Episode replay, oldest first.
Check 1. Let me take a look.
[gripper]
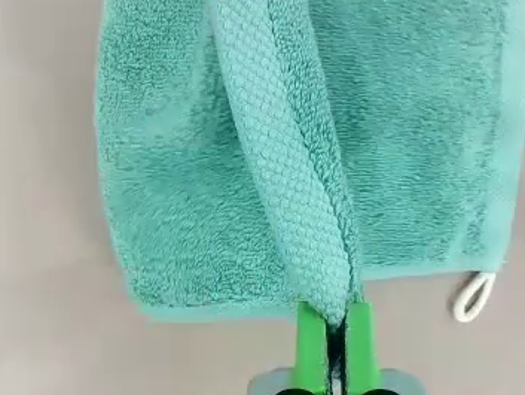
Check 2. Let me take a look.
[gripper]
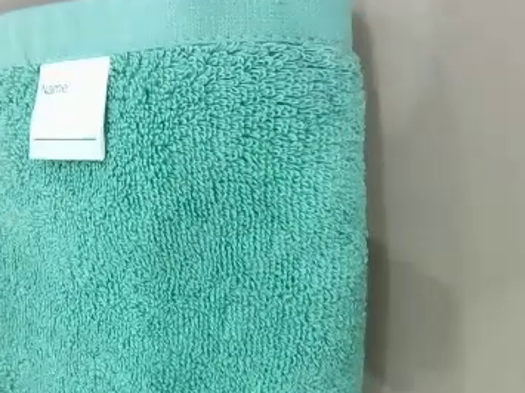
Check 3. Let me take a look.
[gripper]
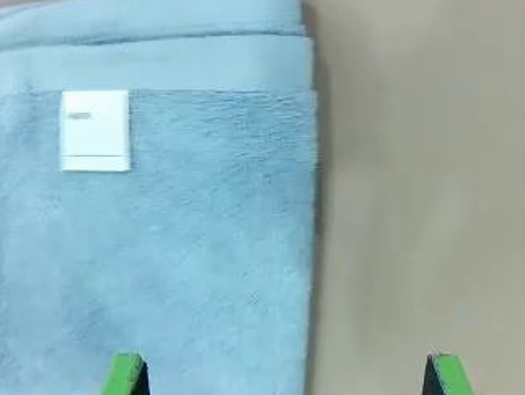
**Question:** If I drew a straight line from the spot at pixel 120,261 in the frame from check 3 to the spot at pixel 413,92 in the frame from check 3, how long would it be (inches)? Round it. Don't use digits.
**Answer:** Five inches.

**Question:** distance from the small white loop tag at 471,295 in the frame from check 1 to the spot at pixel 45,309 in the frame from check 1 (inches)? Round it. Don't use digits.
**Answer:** Nine inches.

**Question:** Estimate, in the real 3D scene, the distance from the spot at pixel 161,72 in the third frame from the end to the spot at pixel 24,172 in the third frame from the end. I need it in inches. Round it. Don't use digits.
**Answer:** Three inches.

